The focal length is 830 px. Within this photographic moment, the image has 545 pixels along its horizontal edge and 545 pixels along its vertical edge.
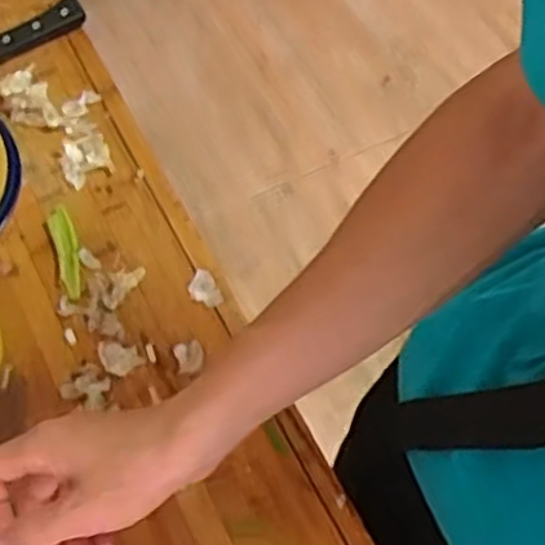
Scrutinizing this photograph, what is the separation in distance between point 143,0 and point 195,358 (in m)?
1.266

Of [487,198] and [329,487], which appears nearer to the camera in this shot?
[487,198]

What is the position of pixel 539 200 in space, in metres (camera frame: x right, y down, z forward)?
(0.127, -0.035, 0.404)

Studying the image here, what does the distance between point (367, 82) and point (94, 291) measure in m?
1.147

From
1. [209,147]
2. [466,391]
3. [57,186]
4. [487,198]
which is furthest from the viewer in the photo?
[209,147]

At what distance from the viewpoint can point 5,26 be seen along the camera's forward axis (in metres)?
0.760

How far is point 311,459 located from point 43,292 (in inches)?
9.66

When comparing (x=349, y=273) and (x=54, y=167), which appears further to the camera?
(x=54, y=167)

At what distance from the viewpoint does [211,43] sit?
170.8cm

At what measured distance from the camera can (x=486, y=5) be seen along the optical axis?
168.6 cm

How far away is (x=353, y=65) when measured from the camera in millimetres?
1689

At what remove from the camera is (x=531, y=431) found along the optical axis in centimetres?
45.6

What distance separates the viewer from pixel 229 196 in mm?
1575

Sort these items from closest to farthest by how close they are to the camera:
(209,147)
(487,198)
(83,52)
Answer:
1. (487,198)
2. (83,52)
3. (209,147)

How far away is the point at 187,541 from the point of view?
0.600 meters

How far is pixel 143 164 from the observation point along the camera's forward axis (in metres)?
0.730

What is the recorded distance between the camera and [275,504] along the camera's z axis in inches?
24.33

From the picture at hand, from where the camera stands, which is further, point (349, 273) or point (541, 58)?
point (349, 273)

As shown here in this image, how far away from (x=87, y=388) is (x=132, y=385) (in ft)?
0.111

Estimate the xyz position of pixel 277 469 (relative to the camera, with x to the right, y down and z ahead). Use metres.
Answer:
(0.002, 0.141, 0.624)

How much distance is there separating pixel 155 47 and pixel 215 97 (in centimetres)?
17.1

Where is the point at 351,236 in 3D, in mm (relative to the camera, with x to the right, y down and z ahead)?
(39, -18, 417)

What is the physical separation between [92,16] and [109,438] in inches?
55.81
